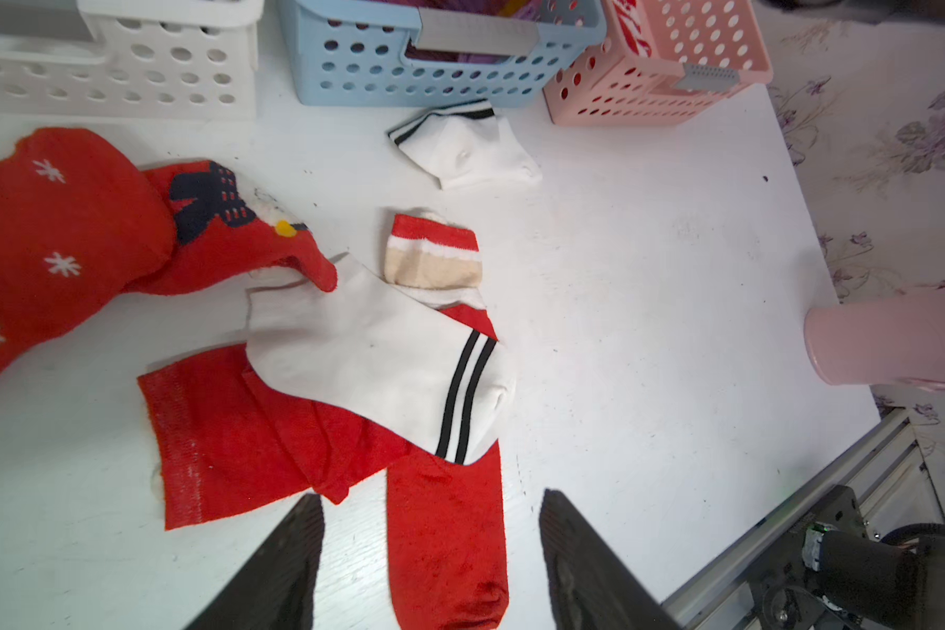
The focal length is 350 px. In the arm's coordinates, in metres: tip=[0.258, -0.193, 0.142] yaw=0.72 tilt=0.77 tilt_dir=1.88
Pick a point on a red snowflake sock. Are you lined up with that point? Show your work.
Red snowflake sock: pixel (30, 251)
Going straight down, the gripper lands at: (358, 449)
Error right in the picture ≈ -0.149 m
Error up in the picture ≈ 0.086 m
Picture right, in the arm's axes = (cos(yaw), sin(yaw)) = (cos(0.72), sin(0.72)) = (0.752, 0.659)
Picture up, in the arm's axes = (-sin(yaw), cos(yaw)) = (-0.659, 0.752)
Move = error right × picture right + error up × picture up = -0.149 × (0.752, 0.659) + 0.086 × (-0.659, 0.752) = (-0.169, -0.034) m
New position = tip + move = (0.258, -0.193) + (-0.169, -0.034) = (0.089, -0.227) m
Distance to move = √((-0.169)² + (-0.034)²) = 0.172 m
Lined up (within 0.02 m)? 0.172 ≥ 0.02, so no
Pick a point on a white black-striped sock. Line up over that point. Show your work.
White black-striped sock: pixel (373, 359)
Going straight down, the gripper lands at: (358, 449)
Error right in the picture ≈ 0.005 m
Error up in the picture ≈ 0.049 m
Picture right, in the arm's axes = (cos(yaw), sin(yaw)) = (cos(0.72), sin(0.72)) = (0.752, 0.659)
Picture up, in the arm's axes = (-sin(yaw), cos(yaw)) = (-0.659, 0.752)
Move = error right × picture right + error up × picture up = 0.005 × (0.752, 0.659) + 0.049 × (-0.659, 0.752) = (-0.029, 0.040) m
New position = tip + move = (0.258, -0.193) + (-0.029, 0.040) = (0.229, -0.153) m
Distance to move = √((-0.029)² + 0.040²) = 0.049 m
Already lined up (within 0.02 m)? 0.049 ≥ 0.02, so no
